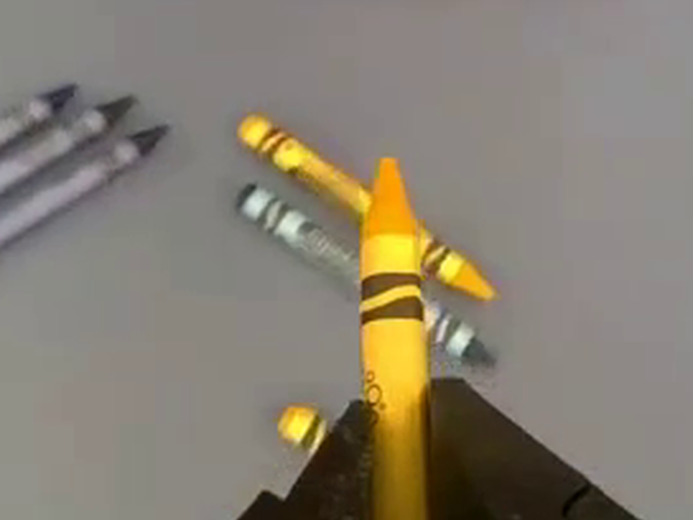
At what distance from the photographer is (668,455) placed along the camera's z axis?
0.244 m

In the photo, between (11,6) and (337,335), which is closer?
(337,335)

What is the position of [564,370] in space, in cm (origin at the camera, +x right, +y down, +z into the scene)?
(6.3, 3.3, 24.8)

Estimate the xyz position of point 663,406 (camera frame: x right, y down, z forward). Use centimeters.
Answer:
(9.2, 4.3, 24.8)

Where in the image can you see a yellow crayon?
[352, 192]

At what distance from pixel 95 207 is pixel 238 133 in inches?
1.93

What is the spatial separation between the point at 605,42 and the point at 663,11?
2.6 cm

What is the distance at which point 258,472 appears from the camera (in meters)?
0.228

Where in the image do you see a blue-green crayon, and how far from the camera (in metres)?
(299, 230), 0.246 metres

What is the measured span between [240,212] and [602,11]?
0.472 feet

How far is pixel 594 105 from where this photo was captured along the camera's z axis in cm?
27.8

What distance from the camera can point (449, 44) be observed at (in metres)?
0.278

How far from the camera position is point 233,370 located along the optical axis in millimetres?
236

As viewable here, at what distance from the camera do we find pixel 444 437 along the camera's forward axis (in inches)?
3.44

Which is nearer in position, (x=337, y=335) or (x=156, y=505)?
(x=156, y=505)

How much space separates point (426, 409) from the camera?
3.82 inches

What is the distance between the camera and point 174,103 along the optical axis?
260 mm

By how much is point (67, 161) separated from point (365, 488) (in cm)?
20.2
